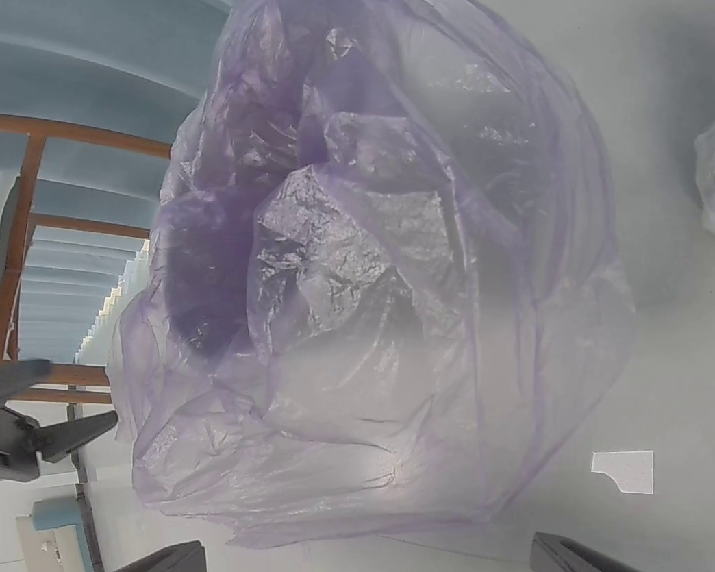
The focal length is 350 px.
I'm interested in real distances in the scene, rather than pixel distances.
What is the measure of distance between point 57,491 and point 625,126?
4284mm

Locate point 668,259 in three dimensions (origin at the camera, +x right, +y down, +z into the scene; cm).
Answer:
(23.8, -3.4, 22.2)

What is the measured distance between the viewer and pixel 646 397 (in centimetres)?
20.3

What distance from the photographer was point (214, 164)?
25.0 centimetres

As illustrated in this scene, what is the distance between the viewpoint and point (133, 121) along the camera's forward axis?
0.638 metres

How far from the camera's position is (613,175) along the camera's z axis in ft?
0.870

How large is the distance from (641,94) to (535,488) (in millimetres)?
362

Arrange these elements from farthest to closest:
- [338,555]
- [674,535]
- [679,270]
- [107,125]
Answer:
[107,125]
[338,555]
[679,270]
[674,535]

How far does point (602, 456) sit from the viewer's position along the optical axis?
21.2cm

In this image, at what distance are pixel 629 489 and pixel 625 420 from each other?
5.3 cm

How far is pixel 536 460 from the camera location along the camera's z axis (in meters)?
0.247

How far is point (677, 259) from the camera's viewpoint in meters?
0.216

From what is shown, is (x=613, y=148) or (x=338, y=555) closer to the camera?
(x=613, y=148)

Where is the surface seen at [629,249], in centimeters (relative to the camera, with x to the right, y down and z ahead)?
(21.7, -4.1, 24.6)

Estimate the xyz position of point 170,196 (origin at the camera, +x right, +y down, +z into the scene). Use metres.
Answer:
(-0.139, -0.072, 0.255)

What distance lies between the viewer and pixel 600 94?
280mm

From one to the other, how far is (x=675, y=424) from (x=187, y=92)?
0.865m

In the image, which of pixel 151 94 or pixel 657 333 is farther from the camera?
pixel 151 94

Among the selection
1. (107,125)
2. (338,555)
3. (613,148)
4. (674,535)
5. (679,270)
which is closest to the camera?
(674,535)

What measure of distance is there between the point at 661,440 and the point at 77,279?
1789 millimetres

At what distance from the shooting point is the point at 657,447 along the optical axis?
0.186m

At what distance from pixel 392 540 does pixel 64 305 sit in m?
1.903

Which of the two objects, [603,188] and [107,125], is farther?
[107,125]
